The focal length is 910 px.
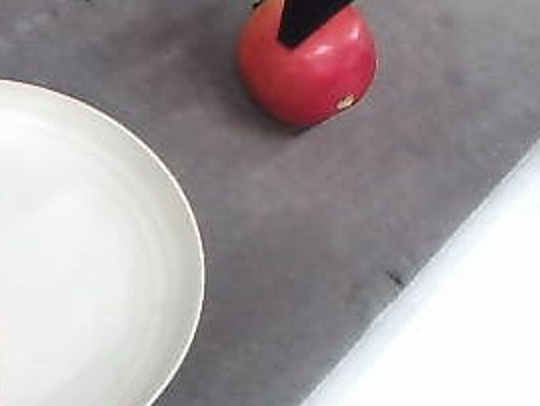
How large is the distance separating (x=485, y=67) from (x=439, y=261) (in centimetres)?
17.6

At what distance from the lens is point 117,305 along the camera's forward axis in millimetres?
445

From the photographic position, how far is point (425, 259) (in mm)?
524

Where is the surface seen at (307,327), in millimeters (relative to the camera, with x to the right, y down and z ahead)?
(19, 64, 478)

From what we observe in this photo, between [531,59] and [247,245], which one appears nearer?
[247,245]

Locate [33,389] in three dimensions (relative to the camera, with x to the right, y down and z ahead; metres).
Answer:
(-0.103, 0.080, 0.413)

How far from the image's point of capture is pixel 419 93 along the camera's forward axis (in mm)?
599

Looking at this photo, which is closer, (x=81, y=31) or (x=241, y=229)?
(x=241, y=229)

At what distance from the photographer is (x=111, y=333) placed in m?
0.437

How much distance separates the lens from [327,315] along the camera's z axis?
0.485 m

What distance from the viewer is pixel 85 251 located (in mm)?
456

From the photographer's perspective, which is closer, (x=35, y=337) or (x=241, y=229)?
(x=35, y=337)

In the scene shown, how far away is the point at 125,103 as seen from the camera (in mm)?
522

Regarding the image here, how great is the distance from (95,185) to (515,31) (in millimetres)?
356

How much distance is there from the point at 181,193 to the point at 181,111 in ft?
0.267

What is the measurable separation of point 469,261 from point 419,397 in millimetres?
96

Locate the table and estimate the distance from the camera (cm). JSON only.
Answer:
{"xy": [115, 25], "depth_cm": 55.1}

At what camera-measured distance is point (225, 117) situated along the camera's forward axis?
53.8 centimetres
